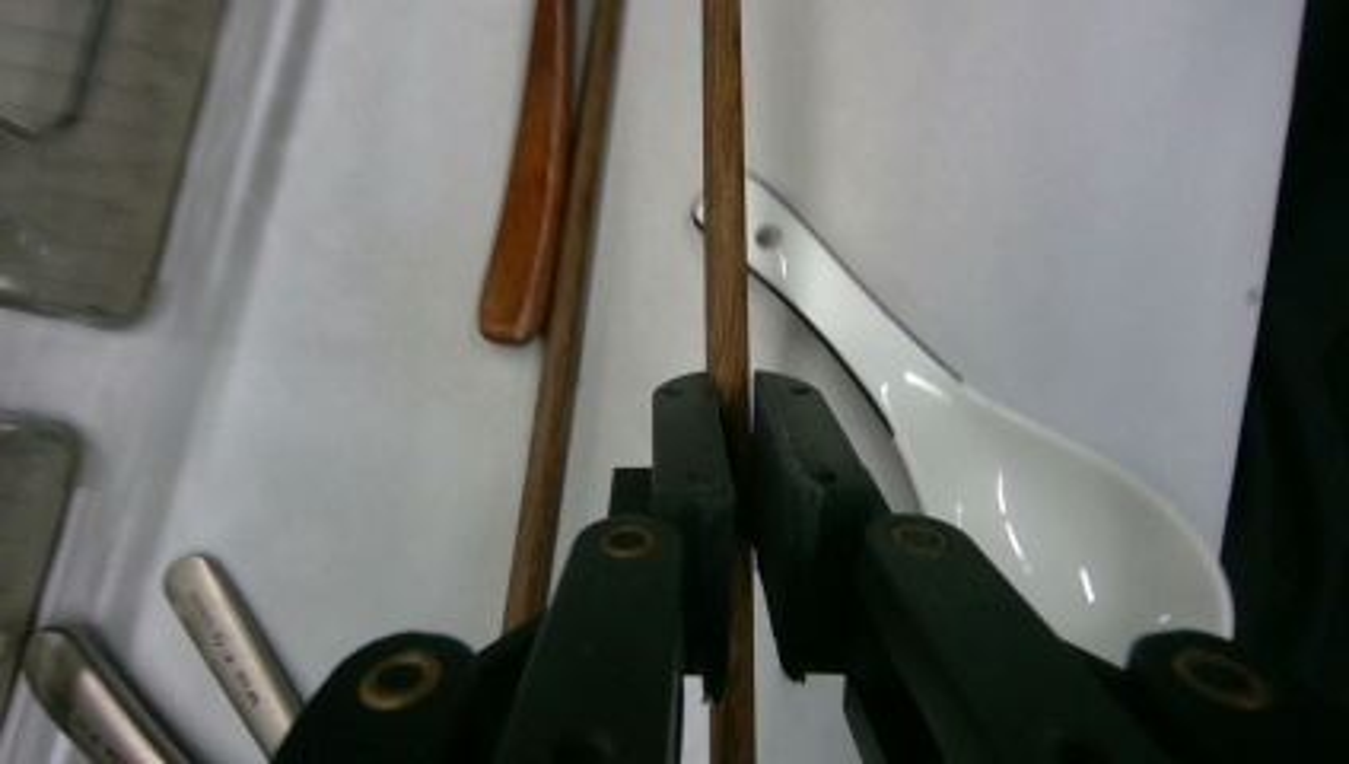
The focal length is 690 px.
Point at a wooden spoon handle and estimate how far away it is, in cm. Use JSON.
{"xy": [517, 291], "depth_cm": 15.6}
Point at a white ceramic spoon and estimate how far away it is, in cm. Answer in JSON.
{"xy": [1089, 542], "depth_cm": 14.0}
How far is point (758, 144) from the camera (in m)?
0.16
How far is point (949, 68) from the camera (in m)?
0.16
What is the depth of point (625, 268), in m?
0.16
